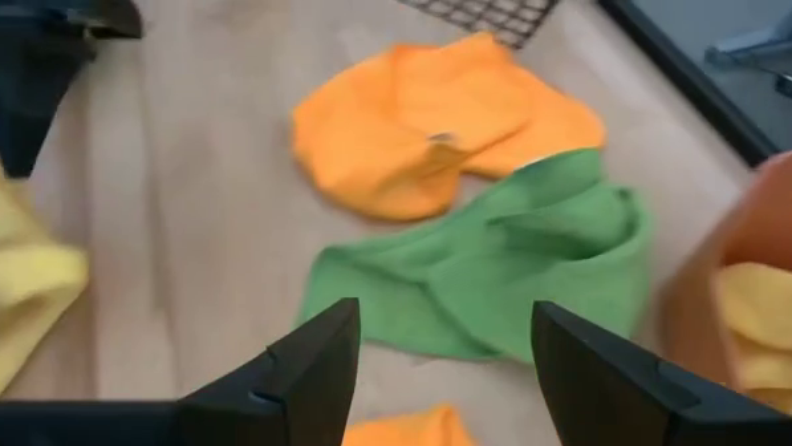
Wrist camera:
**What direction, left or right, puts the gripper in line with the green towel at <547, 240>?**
right

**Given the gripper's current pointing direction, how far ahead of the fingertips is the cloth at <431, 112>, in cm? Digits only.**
29.0

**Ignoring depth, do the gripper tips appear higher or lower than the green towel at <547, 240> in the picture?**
lower

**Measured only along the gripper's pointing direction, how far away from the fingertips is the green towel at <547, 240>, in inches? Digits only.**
5.9

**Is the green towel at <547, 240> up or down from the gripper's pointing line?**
down

